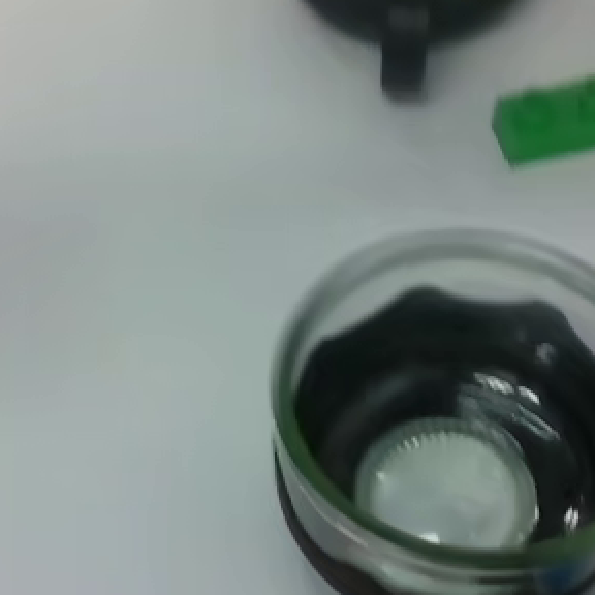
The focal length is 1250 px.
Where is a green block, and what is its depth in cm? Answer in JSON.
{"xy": [542, 122], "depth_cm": 31.6}
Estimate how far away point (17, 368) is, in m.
0.296
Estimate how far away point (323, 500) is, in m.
0.228
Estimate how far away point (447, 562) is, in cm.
22.1
